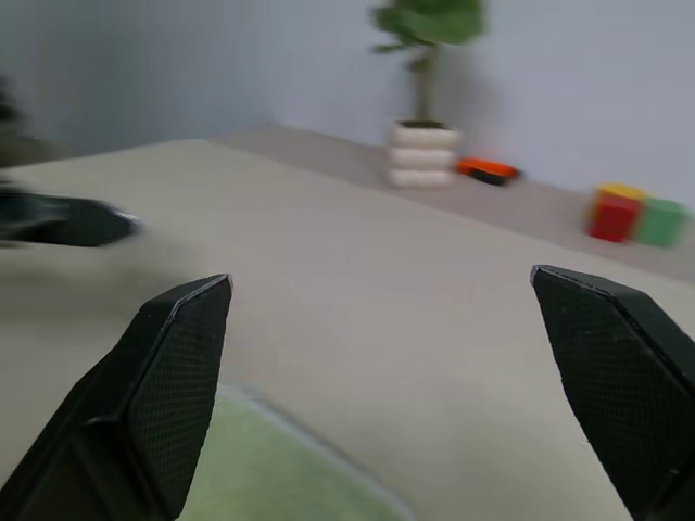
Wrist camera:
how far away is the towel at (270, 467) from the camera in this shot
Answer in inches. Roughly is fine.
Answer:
about 8 inches
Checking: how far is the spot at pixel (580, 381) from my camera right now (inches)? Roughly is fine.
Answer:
about 3 inches
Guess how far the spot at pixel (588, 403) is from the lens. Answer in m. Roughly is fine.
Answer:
about 0.08 meters
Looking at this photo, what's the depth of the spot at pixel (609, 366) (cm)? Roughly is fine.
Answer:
about 7 centimeters
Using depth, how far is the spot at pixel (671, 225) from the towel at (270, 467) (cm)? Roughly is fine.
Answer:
about 46 centimeters
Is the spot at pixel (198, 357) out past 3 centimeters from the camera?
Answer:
yep
